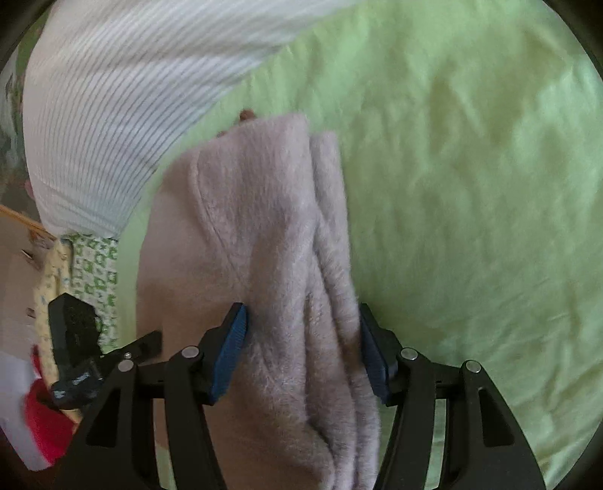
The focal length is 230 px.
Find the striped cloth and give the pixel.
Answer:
(112, 113)

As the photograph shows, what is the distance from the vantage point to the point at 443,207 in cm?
9.8

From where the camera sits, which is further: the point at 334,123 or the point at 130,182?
the point at 130,182

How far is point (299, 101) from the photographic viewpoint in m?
0.175

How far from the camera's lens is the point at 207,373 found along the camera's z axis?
0.069 metres

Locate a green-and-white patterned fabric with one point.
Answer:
[95,271]

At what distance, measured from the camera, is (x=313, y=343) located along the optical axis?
0.338ft

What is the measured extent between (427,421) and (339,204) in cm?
11.2

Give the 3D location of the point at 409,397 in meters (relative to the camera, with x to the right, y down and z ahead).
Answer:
(0.033, 0.044, 0.054)

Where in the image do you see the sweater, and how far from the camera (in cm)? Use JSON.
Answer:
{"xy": [270, 233], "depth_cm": 11.8}

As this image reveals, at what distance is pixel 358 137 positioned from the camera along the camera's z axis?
137mm

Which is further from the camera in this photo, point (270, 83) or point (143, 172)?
point (143, 172)

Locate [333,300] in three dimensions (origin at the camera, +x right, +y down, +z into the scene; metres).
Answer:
(0.017, 0.024, 0.110)

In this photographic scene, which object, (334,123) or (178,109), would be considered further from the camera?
(178,109)

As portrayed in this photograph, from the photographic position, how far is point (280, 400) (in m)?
0.095

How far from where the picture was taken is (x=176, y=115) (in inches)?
8.91

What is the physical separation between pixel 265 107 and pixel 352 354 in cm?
21.9

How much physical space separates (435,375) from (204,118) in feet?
1.038

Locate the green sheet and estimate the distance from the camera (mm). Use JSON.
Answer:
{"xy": [470, 188], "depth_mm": 89}

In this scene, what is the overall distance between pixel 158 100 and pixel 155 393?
295mm

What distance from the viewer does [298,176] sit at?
11.9cm
